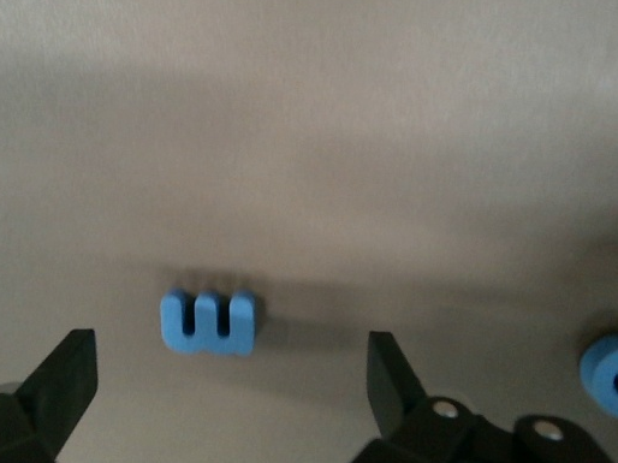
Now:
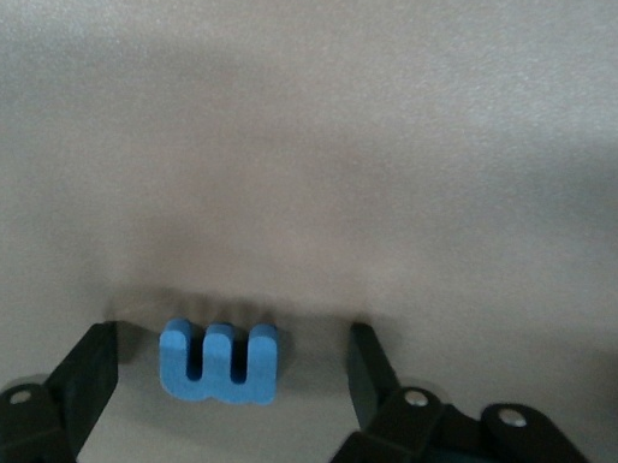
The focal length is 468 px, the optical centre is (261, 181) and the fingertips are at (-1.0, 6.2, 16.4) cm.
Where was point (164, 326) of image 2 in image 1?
[164, 295]
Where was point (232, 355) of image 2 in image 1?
[220, 316]
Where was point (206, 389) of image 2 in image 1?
[199, 343]
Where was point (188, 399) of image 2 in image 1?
[184, 352]
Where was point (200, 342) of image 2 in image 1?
[192, 307]
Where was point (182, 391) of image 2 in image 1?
[179, 345]
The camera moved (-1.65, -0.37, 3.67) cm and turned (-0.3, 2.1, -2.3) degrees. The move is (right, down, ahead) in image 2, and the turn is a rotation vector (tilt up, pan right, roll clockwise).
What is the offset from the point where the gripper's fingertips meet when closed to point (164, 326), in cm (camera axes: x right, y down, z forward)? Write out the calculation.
Same point in image 1: (164, 295)
Lens distortion: small
Without the rotation = (164, 295) rotated by (0.3, -2.1, 2.3) degrees = (142, 289)
Shift in y = 289 - 326 = -37 px
Pixels from centre = 289 - 181 = 108 px
Depth = (focal length * move down - pixels from centre * move ahead) / shift = (468 * (-0.37) - 108 * 3.67) / (-37) = (-173.16 - 396.36) / (-37) = -569.52 / (-37) = 15.4 cm
Right of the camera = (x - centre x) * depth / focal length = (164 - 261) * 15.4 / 468 = -3.2 cm
Down from the camera = (y - centre y) * depth / focal length = (326 - 181) * 15.4 / 468 = 4.8 cm
From the fingertips = (right, down, depth) - fingertips = (-3.2, 4.8, 15.4) - (-1.0, 6.2, 16.4) = (-2.2, -1.4, -1.0) cm
Would the fingertips close on that exact spot? maybe
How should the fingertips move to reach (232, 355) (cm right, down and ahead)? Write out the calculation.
Same point in image 1: (220, 316)
Lens distortion: small
Without the rotation = (220, 316) rotated by (0.3, -2.1, 2.3) degrees = (197, 312)
Shift in y = 312 - 355 = -43 px
Pixels from centre = 312 - 181 = 131 px
Depth = (focal length * move down - pixels from centre * move ahead) / shift = (468 * (-0.37) - 131 * 3.67) / (-43) = (-173.16 - 480.77) / (-43) = -653.93 / (-43) = 15.2 cm
Right of the camera = (x - centre x) * depth / focal length = (232 - 261) * 15.2 / 468 = -0.9 cm
Down from the camera = (y - centre y) * depth / focal length = (355 - 181) * 15.2 / 468 = 5.7 cm
From the fingertips = (right, down, depth) - fingertips = (-0.9, 5.7, 15.2) - (-1.0, 6.2, 16.4) = (0.1, -0.5, -1.2) cm
Would the fingertips close on that exact spot? yes
